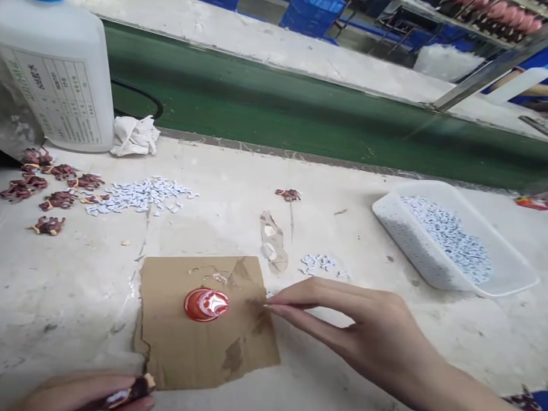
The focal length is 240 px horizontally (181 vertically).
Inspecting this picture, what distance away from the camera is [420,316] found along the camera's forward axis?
0.343 m

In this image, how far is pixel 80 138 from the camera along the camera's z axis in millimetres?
219

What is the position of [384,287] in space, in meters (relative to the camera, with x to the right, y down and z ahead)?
(0.134, 0.140, 0.344)

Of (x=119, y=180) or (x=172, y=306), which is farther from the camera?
(x=119, y=180)

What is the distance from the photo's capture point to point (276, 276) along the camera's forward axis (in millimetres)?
270

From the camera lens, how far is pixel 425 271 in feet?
1.267

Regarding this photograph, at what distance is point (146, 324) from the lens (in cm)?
17.0

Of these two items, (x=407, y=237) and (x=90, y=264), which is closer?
(x=90, y=264)

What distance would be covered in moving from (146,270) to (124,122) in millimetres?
218

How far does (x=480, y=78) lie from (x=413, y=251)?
820 mm

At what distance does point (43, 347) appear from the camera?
0.126 metres

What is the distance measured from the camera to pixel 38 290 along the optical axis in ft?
0.471

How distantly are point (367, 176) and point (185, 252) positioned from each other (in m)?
0.387

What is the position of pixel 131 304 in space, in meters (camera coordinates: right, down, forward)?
(-0.125, 0.117, 0.176)

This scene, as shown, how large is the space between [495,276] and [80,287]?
0.548m

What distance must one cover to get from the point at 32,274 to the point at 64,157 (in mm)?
173

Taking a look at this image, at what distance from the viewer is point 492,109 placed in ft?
4.590

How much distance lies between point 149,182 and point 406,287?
1.239 ft

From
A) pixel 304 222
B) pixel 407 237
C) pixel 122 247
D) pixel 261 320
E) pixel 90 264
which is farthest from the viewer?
pixel 407 237

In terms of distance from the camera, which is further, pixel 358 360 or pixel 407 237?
pixel 407 237

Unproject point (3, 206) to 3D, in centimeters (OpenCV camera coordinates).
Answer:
(-25.5, -0.2, 16.5)

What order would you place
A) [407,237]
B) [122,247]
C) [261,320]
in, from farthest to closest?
[407,237], [261,320], [122,247]

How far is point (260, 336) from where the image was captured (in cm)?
21.6
